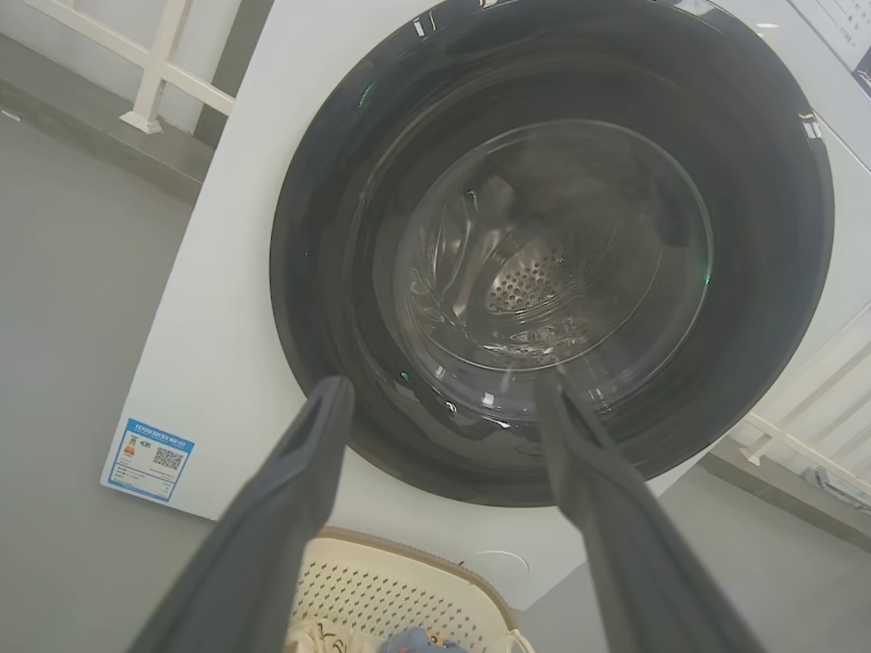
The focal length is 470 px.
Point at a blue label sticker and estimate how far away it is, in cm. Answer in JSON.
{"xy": [154, 452], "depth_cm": 48.5}
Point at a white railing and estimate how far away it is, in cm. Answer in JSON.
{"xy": [154, 62], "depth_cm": 108.5}
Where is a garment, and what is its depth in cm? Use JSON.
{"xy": [322, 631], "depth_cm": 49.3}
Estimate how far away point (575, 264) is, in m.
0.460
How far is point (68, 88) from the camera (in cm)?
108.5
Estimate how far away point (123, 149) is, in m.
1.055
